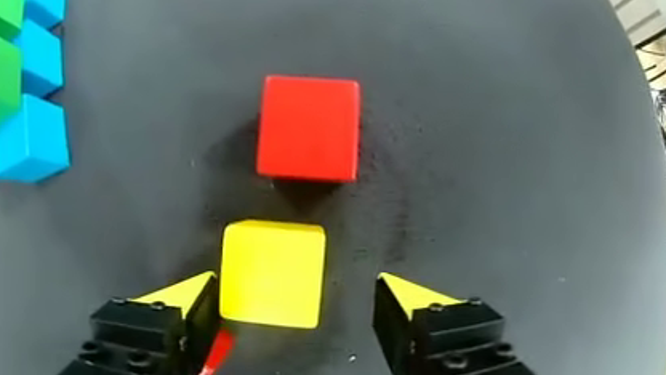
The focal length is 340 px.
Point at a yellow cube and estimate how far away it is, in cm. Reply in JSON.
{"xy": [271, 268], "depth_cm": 9.5}
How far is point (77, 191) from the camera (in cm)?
13.3
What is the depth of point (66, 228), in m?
0.131
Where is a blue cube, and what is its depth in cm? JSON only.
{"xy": [29, 151], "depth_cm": 10.6}
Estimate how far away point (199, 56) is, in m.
0.138
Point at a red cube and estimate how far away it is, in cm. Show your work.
Location: (309, 112)
Endpoints: (306, 178), (312, 77)
Size in pixels = sqrt((312 - 306)^2 + (178 - 77)^2) = 101 px
Physical size ≈ 3.1 cm
Depth = focal length * physical size / size in pixels = 340 * 3.1 / 101 = 10.4 cm
